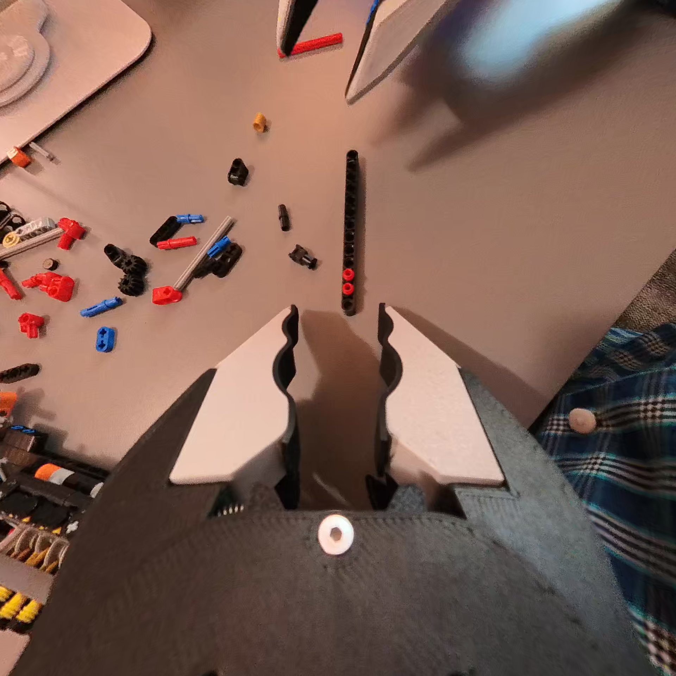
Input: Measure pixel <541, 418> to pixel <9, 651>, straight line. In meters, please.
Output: About 0.279 m
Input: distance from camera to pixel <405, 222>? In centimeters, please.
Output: About 16.5 cm
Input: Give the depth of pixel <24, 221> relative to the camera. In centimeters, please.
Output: About 20.0 cm
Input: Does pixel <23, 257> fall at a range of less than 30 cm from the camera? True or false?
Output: True
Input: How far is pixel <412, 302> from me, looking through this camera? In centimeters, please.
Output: About 15.3 cm
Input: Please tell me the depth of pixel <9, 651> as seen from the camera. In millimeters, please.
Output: About 137 mm
